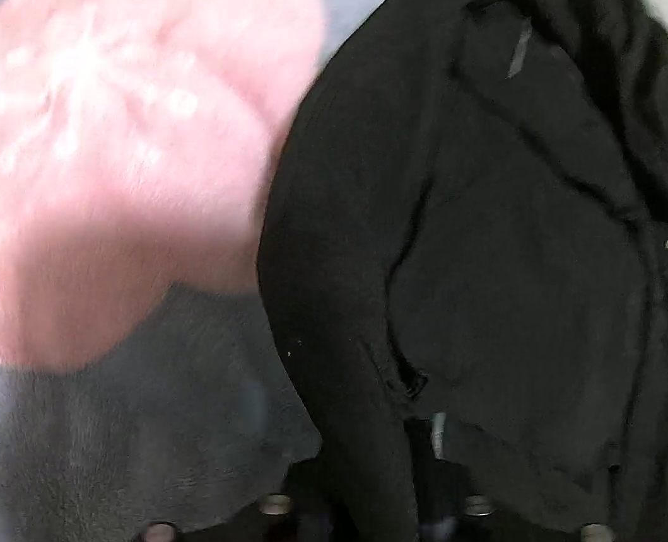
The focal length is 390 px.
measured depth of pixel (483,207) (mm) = 158
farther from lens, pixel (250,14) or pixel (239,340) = pixel (250,14)
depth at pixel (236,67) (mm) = 151
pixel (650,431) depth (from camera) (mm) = 187
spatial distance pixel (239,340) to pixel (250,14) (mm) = 154
